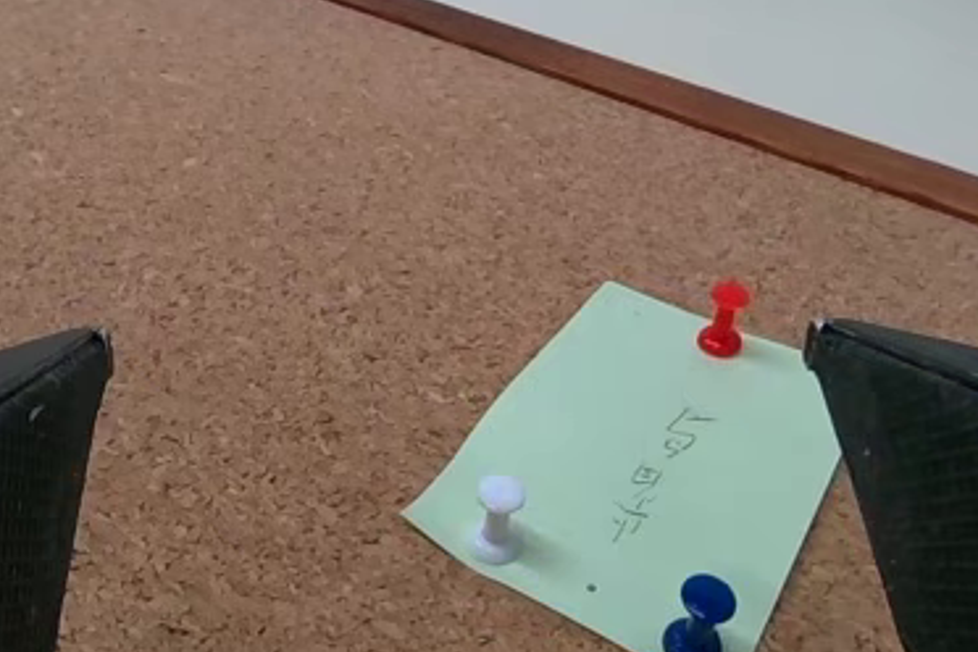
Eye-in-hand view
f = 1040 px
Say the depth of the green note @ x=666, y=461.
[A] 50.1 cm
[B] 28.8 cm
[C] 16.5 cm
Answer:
C
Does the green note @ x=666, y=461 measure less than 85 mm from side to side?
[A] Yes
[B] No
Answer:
A
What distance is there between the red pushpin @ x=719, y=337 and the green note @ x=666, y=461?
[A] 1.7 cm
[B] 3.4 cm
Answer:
B
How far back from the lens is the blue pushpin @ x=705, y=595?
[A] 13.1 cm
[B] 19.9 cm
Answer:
A
